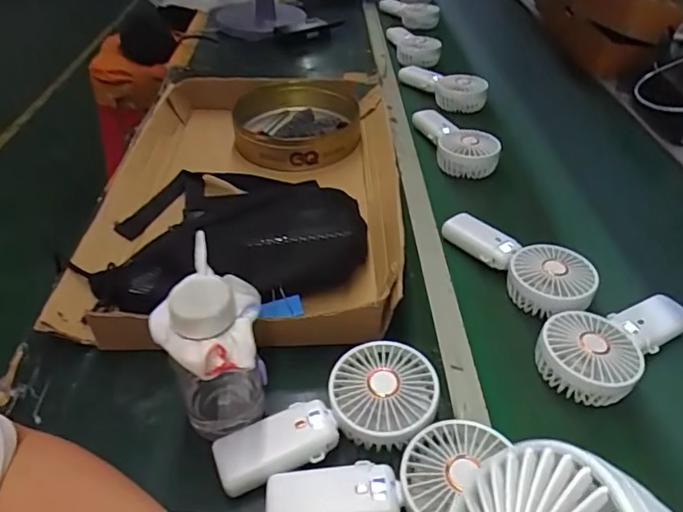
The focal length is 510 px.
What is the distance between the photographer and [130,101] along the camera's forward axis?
1.280 meters

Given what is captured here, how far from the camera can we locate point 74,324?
1.592 feet

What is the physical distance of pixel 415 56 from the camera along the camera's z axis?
101.0 centimetres

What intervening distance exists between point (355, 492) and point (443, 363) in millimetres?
163

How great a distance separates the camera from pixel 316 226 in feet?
1.791

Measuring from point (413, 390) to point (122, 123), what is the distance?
1.145 meters

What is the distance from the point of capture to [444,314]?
545 millimetres

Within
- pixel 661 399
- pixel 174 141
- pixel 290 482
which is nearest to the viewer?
pixel 290 482

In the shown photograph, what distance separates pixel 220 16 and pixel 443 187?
58.4 centimetres

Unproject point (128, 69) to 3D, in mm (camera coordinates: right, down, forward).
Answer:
(-512, -448, 1237)

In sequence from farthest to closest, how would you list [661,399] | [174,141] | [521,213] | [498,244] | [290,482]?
[521,213] → [174,141] → [498,244] → [661,399] → [290,482]

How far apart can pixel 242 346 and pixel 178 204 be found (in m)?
0.319

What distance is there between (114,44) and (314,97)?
0.850 metres

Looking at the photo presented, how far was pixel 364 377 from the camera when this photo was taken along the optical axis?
42.2cm

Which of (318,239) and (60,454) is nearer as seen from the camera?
(60,454)

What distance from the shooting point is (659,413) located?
496 mm

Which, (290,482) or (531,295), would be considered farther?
(531,295)

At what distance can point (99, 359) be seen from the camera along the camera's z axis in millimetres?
478

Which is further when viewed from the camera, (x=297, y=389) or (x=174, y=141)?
(x=174, y=141)

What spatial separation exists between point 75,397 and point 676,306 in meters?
0.588

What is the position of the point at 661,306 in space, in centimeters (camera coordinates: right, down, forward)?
(33.2, 5.3, 53.4)

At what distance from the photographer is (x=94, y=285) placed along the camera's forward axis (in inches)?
20.72

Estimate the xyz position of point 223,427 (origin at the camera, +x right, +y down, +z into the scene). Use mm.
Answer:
(-96, 139, 416)
